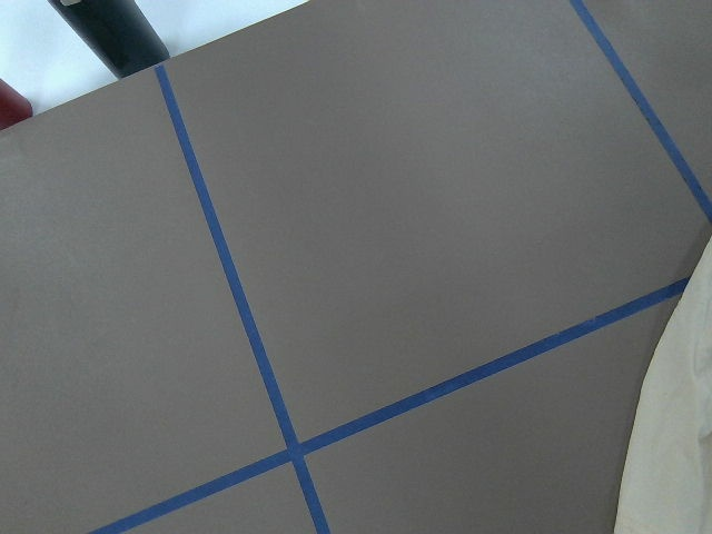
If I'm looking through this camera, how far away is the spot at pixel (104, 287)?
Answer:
In camera coordinates, the spot at pixel (104, 287) has a depth of 47.0 centimetres.
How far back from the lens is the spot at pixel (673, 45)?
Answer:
The depth of the spot at pixel (673, 45) is 47.9 centimetres.
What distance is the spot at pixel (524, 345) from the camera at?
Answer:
The spot at pixel (524, 345) appears at a camera distance of 42.6 centimetres.
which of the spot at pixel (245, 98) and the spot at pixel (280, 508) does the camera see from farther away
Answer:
Between the spot at pixel (245, 98) and the spot at pixel (280, 508), the greater distance from the camera belongs to the spot at pixel (245, 98).
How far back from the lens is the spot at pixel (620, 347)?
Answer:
The estimated depth of the spot at pixel (620, 347) from the camera is 42.0 centimetres.
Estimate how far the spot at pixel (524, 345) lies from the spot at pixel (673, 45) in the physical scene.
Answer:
Taking depth into account, the spot at pixel (673, 45) and the spot at pixel (524, 345) are 31.8 centimetres apart.
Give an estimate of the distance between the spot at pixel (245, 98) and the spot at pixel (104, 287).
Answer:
The vector from the spot at pixel (245, 98) to the spot at pixel (104, 287) has a length of 22.2 centimetres.
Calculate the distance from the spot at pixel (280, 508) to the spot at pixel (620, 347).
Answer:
As the crow flies, the spot at pixel (280, 508) to the spot at pixel (620, 347) is 30.3 centimetres.
